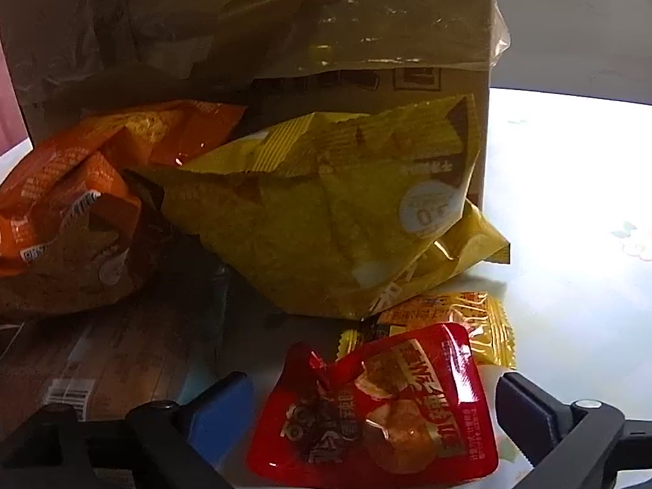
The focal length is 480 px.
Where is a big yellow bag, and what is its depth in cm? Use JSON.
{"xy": [344, 216], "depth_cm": 14.9}
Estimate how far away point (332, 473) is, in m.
0.148
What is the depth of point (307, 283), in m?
0.167
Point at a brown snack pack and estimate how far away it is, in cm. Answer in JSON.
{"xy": [73, 233], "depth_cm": 12.6}
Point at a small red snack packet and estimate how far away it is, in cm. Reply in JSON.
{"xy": [398, 414], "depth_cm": 15.5}
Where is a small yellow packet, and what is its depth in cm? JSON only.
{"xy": [491, 335], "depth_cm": 18.4}
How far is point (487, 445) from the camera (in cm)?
14.9
